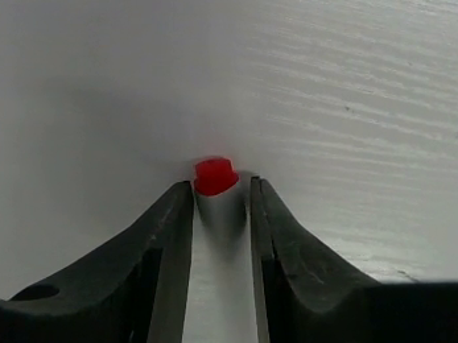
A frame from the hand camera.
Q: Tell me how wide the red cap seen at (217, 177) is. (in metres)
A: 0.012 m
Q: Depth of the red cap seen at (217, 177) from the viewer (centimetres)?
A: 14.9 cm
